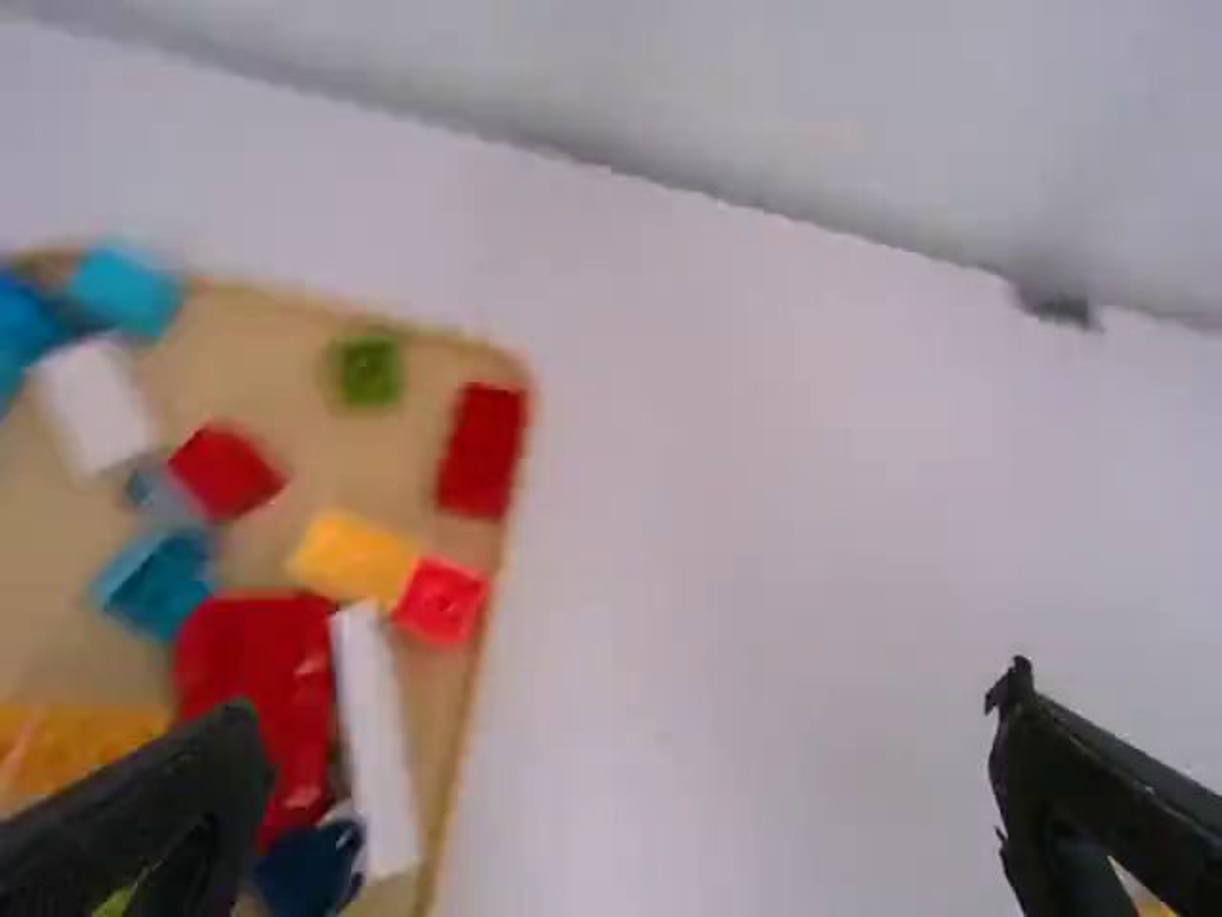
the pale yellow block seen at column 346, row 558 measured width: 4.8 cm
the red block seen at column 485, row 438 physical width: 3.2 cm
